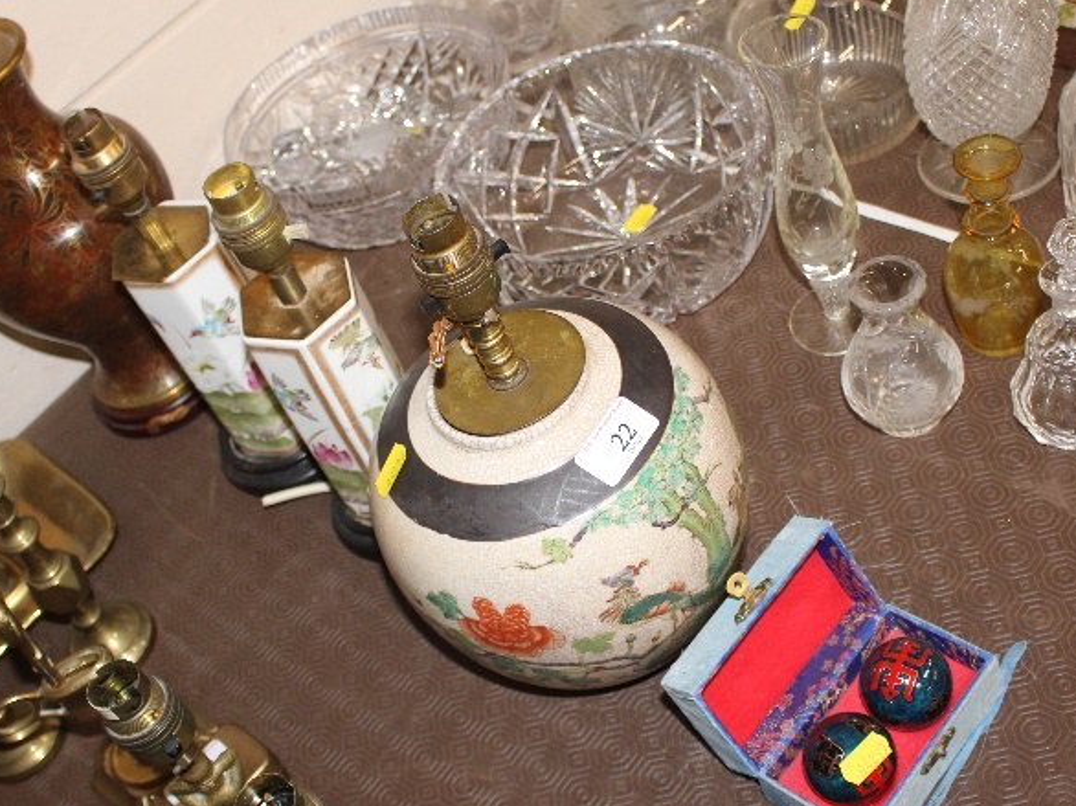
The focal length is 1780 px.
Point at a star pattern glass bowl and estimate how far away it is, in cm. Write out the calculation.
Pixel: (619, 175)
Opposite edges: (436, 179), (770, 171)
Apparent size = √((770 − 436)² + (179 − 171)²) = 334 px
Actual size ≈ 22.2 cm
Distance = focal length × actual size ÷ apparent size = 1780 × 22.2 ÷ 334 = 118.3 cm
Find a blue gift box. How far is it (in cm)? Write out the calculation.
Pixel: (818, 676)
Opposite edges: (722, 606), (950, 783)
Apparent size = √((950 − 722)² + (783 − 606)²) = 289 px
Actual size ≈ 14.7 cm
Distance = focal length × actual size ÷ apparent size = 1780 × 14.7 ÷ 289 = 90.5 cm
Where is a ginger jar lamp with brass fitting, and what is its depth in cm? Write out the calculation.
Pixel: (553, 478)
Opposite edges: (428, 199), (641, 672)
Apparent size = √((641 − 428)² + (672 − 199)²) = 519 px
Actual size ≈ 25.0 cm
Distance = focal length × actual size ÷ apparent size = 1780 × 25.0 ÷ 519 = 85.7 cm
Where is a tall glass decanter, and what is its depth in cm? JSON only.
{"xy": [981, 24], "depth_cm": 109.2}
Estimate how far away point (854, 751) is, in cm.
87.8
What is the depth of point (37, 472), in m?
1.15
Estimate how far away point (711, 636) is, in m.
0.89
